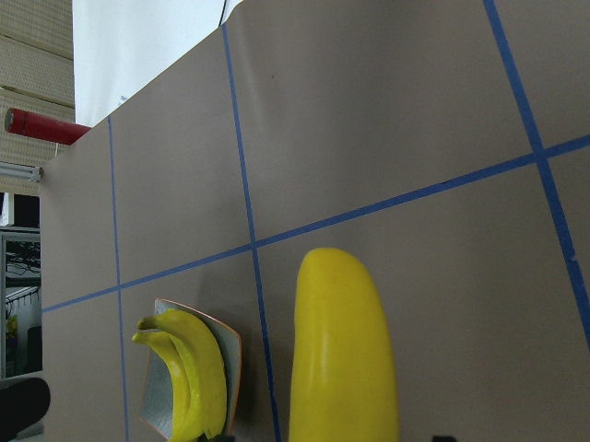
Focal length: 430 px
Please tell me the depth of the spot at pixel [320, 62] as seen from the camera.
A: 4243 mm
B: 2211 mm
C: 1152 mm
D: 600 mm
D
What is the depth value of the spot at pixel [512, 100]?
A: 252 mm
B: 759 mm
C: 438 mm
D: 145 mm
C
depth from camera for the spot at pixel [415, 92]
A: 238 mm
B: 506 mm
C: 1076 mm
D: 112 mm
B
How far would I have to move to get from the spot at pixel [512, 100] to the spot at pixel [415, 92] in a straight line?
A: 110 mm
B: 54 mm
A
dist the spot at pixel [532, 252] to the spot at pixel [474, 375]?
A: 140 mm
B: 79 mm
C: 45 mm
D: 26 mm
A
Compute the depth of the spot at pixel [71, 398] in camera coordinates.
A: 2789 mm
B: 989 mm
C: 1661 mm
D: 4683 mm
B
